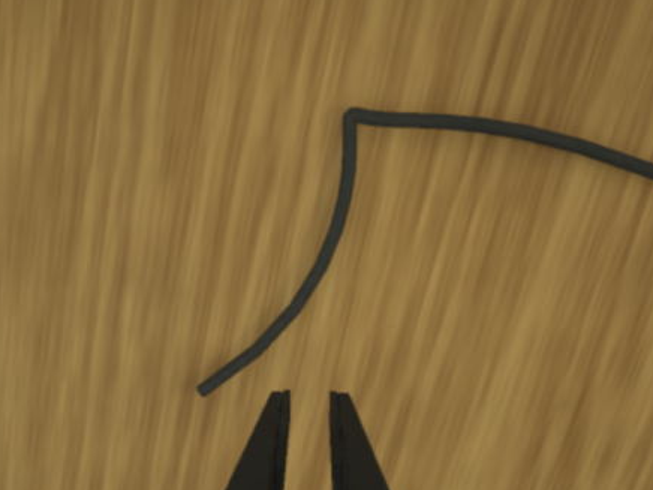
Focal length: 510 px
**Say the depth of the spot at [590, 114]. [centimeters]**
20.7

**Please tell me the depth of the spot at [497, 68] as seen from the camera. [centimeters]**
20.2

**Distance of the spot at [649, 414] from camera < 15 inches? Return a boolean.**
True

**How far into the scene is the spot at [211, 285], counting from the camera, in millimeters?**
221

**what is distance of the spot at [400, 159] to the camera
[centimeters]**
21.0

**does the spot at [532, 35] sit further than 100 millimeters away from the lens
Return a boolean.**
True

